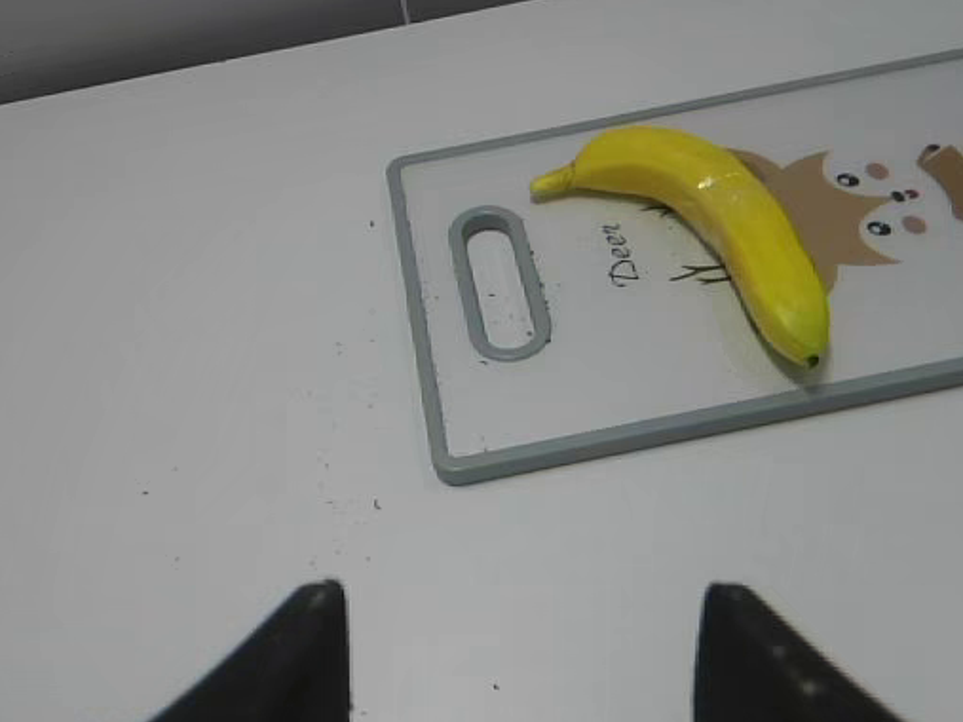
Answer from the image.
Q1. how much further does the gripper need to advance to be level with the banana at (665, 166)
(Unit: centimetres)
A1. 37.8

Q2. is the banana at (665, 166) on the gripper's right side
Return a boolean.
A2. True

